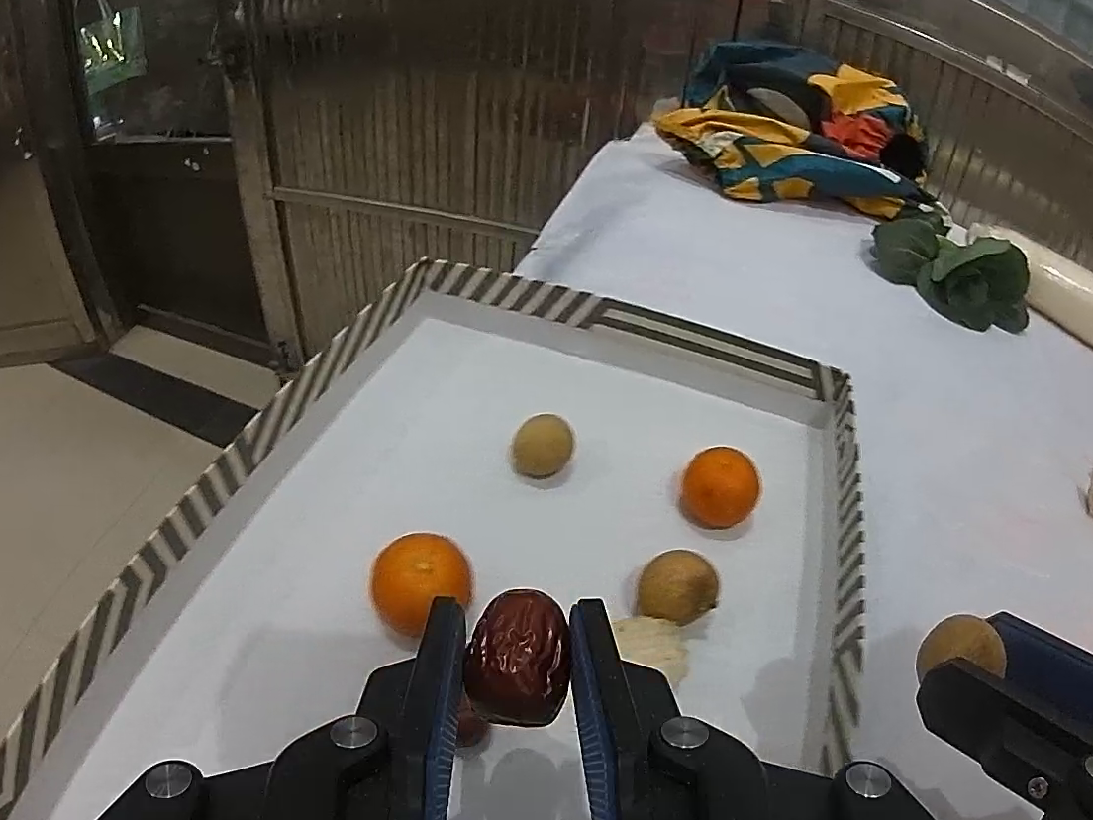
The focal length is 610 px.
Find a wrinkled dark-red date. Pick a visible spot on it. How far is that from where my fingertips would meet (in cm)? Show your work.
Where the fingertips would meet: pixel (511, 634), depth ≈ 13.1 cm
Wrinkled dark-red date: pixel (518, 670), depth ≈ 10.8 cm
Ahead = object depth - fingertip depth = 10.8 - 13.1 = -2.3 cm
Right of the fingertips ≈ 0.1 cm
Down from the fingertips ≈ 0.1 cm
Total distance = √(ahead² + right² + down²) = √((-2.3)² + 0.1² + 0.1²) = 2.3 cm
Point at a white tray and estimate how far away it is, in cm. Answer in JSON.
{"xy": [322, 381], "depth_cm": 25.0}
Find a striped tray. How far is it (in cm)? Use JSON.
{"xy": [844, 521], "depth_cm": 21.2}
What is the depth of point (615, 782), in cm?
7.3
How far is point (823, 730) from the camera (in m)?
0.167
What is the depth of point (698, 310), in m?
0.350
